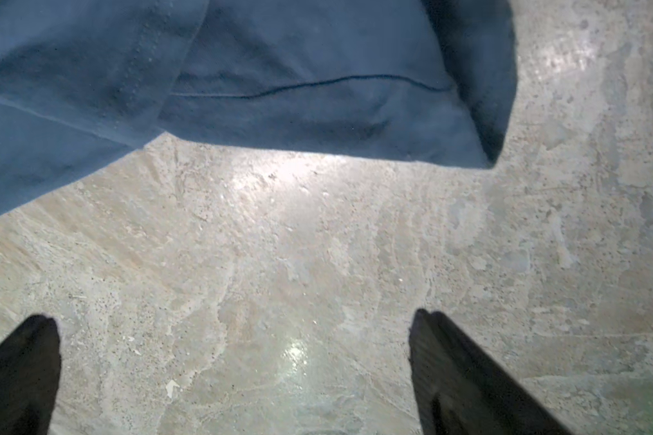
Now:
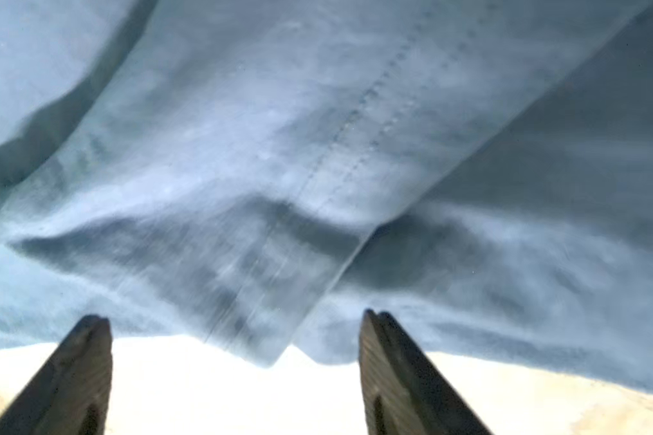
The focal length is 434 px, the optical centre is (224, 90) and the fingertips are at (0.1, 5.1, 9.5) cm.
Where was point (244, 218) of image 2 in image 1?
[125, 26]
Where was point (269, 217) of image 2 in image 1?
[142, 20]
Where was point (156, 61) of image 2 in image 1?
out of view
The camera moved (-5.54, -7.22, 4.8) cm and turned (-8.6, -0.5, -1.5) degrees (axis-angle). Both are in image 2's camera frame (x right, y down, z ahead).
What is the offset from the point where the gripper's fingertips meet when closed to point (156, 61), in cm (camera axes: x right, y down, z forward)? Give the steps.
Match in image 1: out of view, so can't triangulate
Depth by eye ~ 9.4 cm
Right of the camera = (x - centre x) * depth / focal length = (156 - 224) * 9.4 / 434 = -1.5 cm
Down from the camera = (y - centre y) * depth / focal length = (61 - 90) * 9.4 / 434 = -0.6 cm
From the fingertips = (right, down, depth) - fingertips = (-1.5, -0.6, 9.4) - (0.1, 5.1, 9.5) = (-1.6, -5.7, -0.1) cm
Would the fingertips close on that exact spot? no
